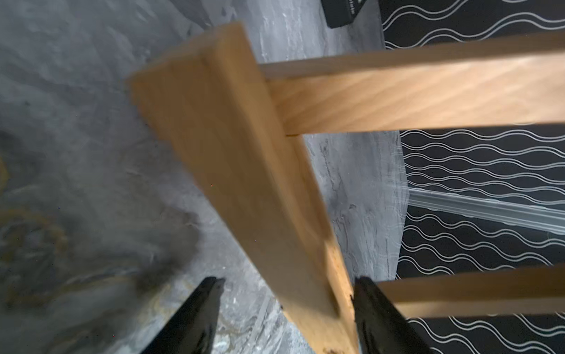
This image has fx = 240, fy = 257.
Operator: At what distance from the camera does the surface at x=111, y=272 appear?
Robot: 8.4 cm.
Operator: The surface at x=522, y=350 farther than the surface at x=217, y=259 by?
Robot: 35.0 cm.
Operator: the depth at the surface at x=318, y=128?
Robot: 6.7 cm.
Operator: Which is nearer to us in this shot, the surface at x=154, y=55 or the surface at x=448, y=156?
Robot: The surface at x=154, y=55.
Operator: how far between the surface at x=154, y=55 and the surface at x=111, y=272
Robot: 7.1 cm.
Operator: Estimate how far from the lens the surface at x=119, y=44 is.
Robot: 7.4 cm.
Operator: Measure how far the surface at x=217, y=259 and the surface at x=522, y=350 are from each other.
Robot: 66.8 cm.
